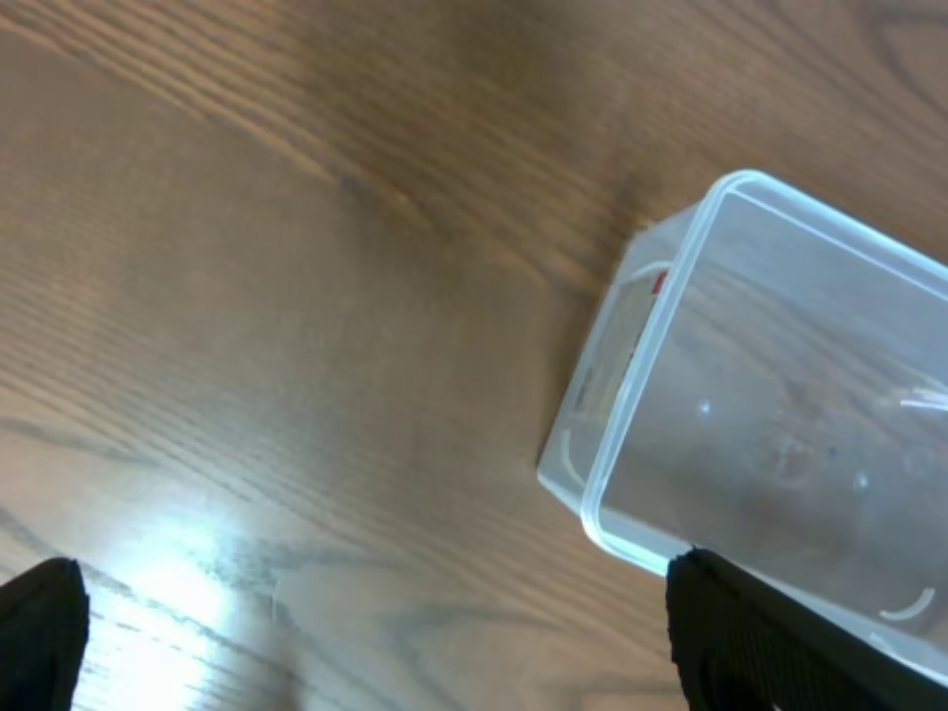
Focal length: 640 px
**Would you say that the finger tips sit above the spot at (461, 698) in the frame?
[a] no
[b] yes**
b

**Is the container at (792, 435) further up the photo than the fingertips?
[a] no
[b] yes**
b

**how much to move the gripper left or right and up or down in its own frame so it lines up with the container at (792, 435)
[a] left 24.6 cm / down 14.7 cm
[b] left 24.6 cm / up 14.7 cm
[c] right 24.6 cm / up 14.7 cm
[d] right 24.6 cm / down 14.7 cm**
d

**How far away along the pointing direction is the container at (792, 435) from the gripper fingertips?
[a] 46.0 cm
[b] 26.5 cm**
b

